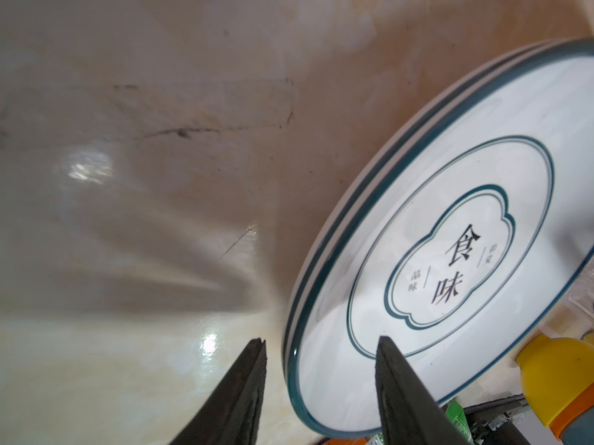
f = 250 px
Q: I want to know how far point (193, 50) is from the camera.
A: 6 cm.
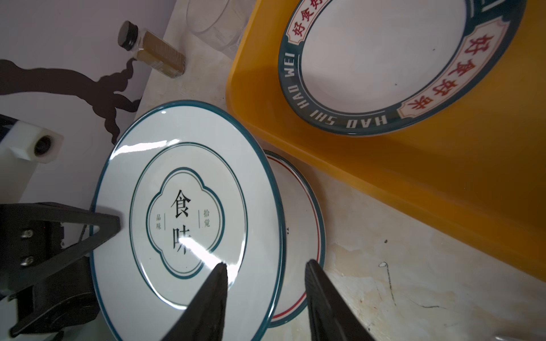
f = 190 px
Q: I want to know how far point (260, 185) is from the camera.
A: 13 cm.
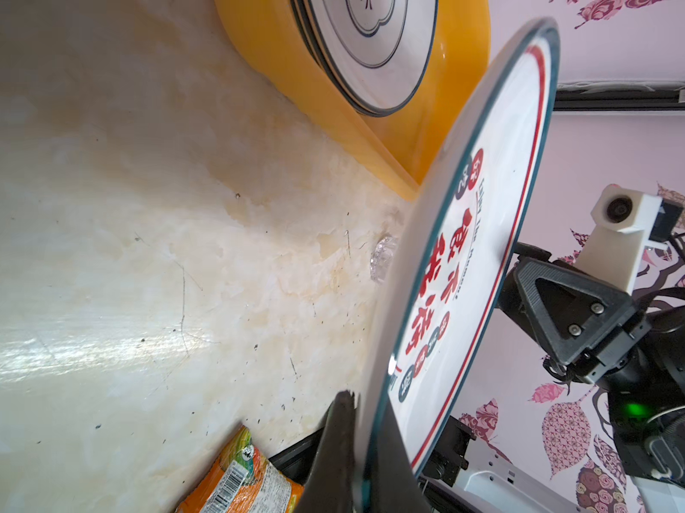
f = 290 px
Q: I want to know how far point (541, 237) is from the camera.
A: 72 cm.
